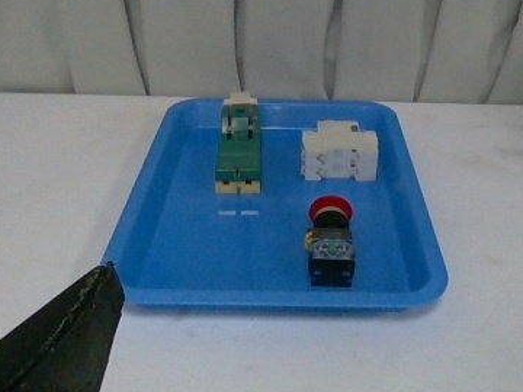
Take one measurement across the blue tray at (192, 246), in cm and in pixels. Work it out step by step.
Physical size ≈ 25.9 cm
Edges: (126, 202), (424, 206)
Size in pixels = √((424 − 126)² + (206 − 202)²) = 298 px
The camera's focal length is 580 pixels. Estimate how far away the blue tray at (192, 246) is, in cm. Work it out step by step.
Depth = focal length × physical size / size in pixels = 580 × 25.9 / 298 = 50.4 cm
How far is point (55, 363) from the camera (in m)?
0.08
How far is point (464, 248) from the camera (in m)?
0.50
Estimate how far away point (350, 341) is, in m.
0.42
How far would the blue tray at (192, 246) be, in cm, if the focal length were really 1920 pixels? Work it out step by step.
Depth = focal length × physical size / size in pixels = 1920 × 25.9 / 298 = 166.9 cm
